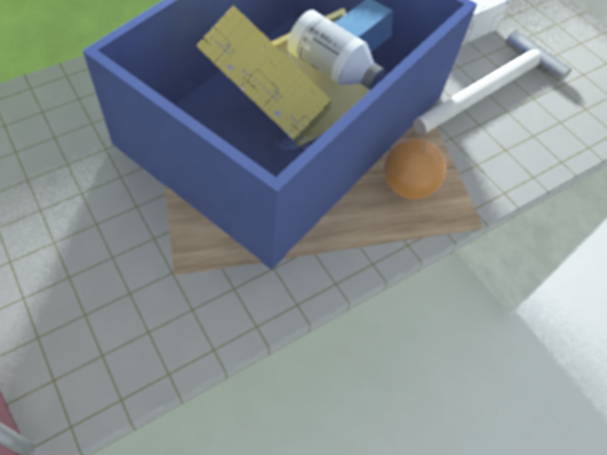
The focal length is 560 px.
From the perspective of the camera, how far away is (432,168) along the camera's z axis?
709 millimetres

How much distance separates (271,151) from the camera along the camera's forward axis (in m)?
0.787

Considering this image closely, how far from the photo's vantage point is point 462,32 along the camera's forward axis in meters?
0.751

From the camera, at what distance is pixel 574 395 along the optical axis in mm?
1502

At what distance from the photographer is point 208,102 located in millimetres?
827

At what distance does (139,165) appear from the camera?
758 mm

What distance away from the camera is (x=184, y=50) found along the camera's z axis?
763 mm

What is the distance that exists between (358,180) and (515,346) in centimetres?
100.7

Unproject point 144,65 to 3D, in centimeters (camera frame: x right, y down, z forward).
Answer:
(-20.9, -21.3, 71.4)

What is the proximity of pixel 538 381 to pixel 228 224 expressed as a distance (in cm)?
115.6

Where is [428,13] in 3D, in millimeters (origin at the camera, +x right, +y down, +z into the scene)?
(171, -295, 771)

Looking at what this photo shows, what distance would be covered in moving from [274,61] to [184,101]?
214mm

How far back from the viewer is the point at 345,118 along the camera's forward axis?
606 millimetres

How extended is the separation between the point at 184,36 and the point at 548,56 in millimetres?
568

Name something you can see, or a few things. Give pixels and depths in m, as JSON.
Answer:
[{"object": "bottle", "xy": [333, 52], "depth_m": 0.678}, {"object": "box", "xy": [266, 75], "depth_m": 0.669}, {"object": "hammer", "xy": [497, 81], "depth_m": 0.863}]
